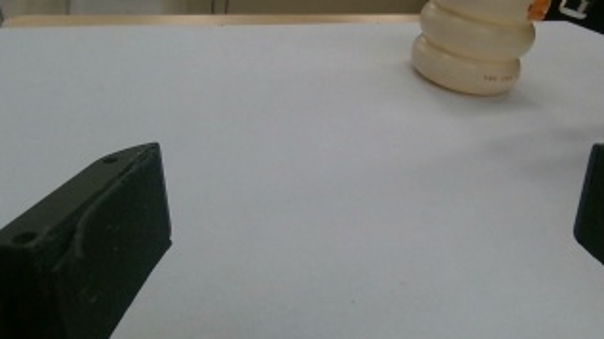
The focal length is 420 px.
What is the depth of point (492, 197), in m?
0.249
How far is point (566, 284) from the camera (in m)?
0.198
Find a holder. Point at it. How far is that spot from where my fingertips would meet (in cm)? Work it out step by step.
Where the fingertips would meet: at (364, 158), depth ≈ 11.2 cm
Holder: at (479, 27), depth ≈ 34.0 cm
Forward = object depth - fingertip depth = 34.0 - 11.2 = 22.8 cm
Right of the fingertips ≈ 11.5 cm
Down from the fingertips ≈ -10.4 cm
Straight-line distance = √(forward² + right² + down²) = √(22.8² + 11.5² + (-10.4)²) = 27.6 cm
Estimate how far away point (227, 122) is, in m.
0.274
